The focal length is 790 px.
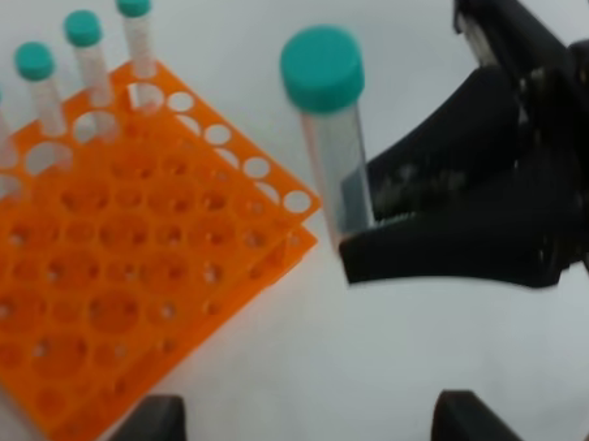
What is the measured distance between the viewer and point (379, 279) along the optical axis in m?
0.285

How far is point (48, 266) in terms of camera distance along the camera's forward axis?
0.456m

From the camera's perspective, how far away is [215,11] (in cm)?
62.1

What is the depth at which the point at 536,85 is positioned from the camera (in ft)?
0.916

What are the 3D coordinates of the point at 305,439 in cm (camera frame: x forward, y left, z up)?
(45.4, -0.6, -12.7)

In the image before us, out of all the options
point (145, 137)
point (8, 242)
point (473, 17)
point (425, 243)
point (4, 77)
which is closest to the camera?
point (425, 243)

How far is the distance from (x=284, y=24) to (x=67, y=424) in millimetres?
348

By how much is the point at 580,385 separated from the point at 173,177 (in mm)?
283

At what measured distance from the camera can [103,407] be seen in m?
0.434

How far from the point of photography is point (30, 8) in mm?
610

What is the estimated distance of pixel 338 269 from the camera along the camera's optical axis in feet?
1.695

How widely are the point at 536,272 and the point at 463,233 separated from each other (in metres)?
0.035

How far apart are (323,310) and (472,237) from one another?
23.7 centimetres

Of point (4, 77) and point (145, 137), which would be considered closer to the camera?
point (145, 137)

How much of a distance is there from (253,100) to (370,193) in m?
0.303

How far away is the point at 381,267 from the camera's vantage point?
28.0 cm

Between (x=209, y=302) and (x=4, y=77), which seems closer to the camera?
(x=209, y=302)

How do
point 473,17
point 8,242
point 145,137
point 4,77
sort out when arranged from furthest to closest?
point 4,77 > point 145,137 > point 8,242 > point 473,17

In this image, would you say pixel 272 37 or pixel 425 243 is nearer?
pixel 425 243

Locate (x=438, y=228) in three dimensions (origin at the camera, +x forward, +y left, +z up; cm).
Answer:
(27.2, -4.9, -0.3)

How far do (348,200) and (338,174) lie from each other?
0.018 m

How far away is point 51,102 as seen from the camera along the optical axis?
1.543 ft

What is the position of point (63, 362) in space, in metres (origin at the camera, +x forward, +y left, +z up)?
(0.417, 0.123, -0.075)
